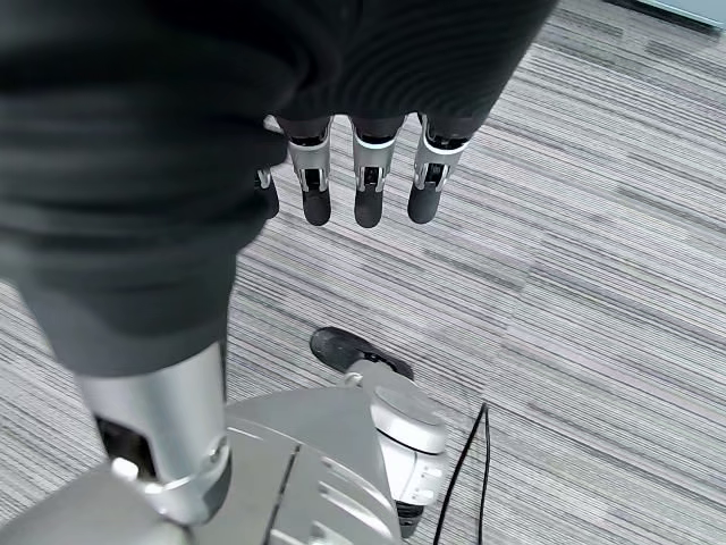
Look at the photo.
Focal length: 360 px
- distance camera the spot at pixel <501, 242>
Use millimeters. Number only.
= 601
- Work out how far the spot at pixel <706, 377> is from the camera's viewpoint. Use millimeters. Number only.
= 548
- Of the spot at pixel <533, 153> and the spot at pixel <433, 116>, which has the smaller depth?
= spot at pixel <433, 116>
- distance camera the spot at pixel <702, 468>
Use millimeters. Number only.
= 535
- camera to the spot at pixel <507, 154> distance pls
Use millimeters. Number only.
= 616
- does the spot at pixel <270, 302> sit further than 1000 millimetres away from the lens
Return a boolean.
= false
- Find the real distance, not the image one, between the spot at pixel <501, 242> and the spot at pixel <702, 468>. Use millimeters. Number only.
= 462
